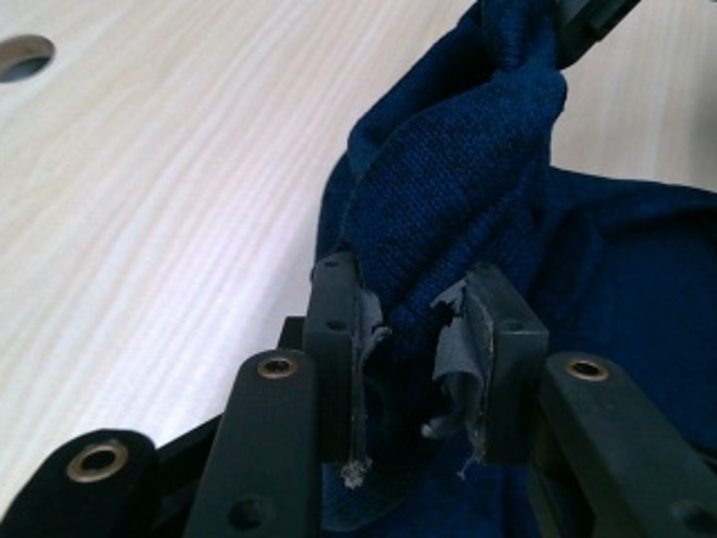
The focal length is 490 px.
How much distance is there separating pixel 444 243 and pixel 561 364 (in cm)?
3.7

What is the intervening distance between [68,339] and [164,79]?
0.180 metres

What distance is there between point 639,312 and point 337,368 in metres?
0.207

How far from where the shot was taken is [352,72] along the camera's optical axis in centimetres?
32.0

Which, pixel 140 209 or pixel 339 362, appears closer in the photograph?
pixel 339 362

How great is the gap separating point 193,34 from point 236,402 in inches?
13.58

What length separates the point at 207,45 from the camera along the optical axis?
0.334 meters

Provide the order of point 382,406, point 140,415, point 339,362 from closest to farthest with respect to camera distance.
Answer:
1. point 339,362
2. point 382,406
3. point 140,415

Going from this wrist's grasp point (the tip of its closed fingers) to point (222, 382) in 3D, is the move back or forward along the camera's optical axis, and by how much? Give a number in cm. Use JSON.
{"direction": "forward", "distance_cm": 10.6}

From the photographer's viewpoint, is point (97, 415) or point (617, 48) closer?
point (97, 415)

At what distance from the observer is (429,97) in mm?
149

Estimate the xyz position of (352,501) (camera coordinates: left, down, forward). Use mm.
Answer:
(1, 58, 122)

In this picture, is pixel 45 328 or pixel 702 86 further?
pixel 702 86

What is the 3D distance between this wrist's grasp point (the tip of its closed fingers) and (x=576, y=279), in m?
0.156

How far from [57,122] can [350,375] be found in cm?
30.8

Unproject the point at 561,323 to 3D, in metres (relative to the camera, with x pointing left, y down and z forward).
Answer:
(-0.095, 0.026, 0.228)

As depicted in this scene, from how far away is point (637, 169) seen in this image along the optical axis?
28.1 centimetres

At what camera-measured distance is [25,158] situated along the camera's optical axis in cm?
28.5

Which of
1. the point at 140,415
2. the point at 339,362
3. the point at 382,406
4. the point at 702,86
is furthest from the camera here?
the point at 702,86

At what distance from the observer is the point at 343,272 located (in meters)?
0.102

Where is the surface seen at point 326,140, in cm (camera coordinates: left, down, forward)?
(1.9, -7.7, 29.0)

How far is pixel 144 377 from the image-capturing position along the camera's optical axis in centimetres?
22.0

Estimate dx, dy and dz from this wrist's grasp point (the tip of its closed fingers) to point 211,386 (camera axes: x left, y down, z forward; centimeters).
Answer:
(7.6, 4.5, 10.5)

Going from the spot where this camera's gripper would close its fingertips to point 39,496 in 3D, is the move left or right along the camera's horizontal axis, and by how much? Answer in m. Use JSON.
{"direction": "left", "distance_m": 0.045}

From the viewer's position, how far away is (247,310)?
0.775 ft

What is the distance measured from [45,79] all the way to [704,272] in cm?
40.7

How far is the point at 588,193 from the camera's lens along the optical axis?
0.265 meters
